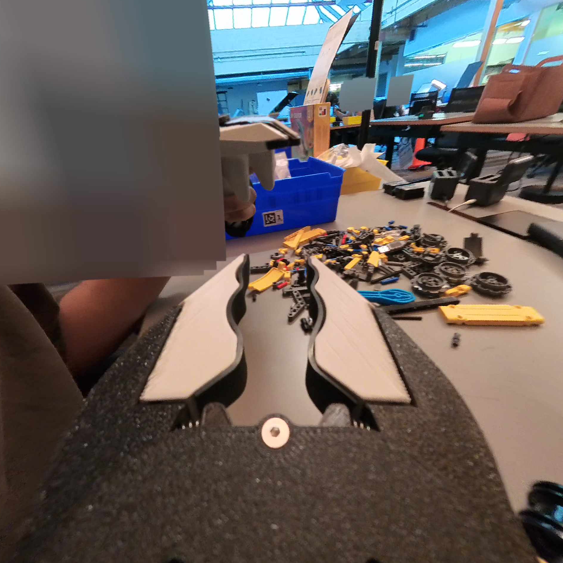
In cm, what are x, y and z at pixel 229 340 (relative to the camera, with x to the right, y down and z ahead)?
(-1.7, 2.0, 7.9)

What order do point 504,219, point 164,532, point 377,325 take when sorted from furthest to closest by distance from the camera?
point 504,219 > point 377,325 > point 164,532

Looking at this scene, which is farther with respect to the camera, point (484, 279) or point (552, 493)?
point (484, 279)

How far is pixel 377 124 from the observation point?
105.18 inches

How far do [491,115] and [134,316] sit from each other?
2314mm

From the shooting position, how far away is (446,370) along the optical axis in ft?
0.706

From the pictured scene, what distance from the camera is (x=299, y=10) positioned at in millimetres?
4876

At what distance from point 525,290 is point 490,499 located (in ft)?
1.159

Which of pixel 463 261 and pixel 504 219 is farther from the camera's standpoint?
pixel 504 219

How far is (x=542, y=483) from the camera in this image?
10.1 cm

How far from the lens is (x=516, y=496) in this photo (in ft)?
0.474

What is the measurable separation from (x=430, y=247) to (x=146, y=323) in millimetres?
441

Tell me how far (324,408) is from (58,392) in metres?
0.251

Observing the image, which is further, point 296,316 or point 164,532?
point 296,316

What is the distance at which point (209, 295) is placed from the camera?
10.0 cm

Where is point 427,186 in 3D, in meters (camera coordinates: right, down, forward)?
(0.404, -0.265, 0.667)

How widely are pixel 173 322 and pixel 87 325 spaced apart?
0.316 metres

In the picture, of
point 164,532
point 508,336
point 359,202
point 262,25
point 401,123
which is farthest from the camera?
point 262,25

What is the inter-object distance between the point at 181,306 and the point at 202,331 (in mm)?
18

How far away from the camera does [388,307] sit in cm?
27.6

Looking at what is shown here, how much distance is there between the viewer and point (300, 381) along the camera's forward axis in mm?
218

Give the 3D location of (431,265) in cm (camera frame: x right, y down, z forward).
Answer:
(20.9, -2.2, 33.5)

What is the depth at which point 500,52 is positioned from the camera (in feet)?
15.904
